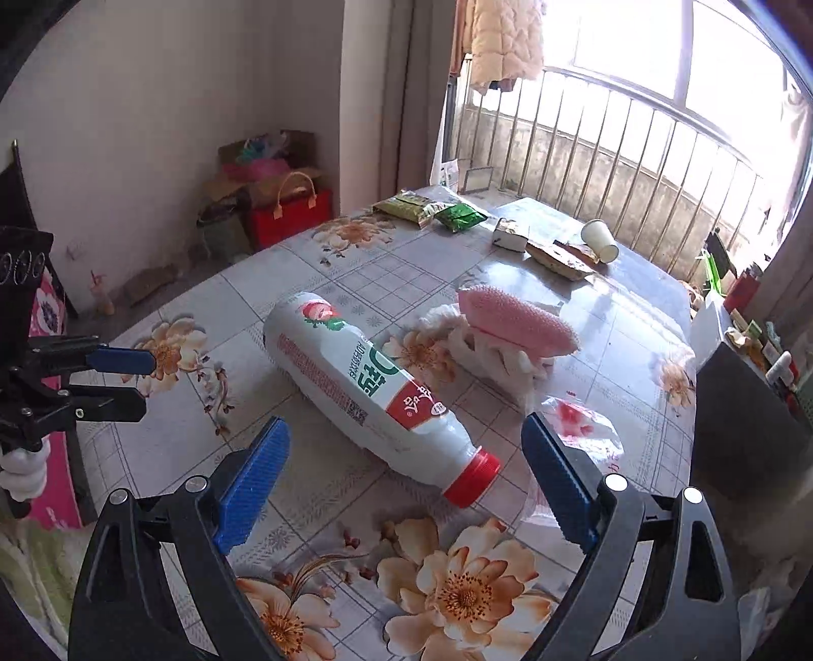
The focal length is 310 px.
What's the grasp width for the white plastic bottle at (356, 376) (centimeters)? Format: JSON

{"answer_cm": 5.7}

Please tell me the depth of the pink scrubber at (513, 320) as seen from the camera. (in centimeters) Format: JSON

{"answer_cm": 22.8}

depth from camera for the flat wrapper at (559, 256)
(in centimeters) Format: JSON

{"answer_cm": 41.3}

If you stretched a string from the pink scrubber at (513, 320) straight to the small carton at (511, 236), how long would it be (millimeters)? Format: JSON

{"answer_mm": 253}

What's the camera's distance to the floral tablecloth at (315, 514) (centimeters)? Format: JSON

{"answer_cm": 18.0}

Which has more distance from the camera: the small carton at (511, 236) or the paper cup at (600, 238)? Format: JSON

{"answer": "paper cup"}

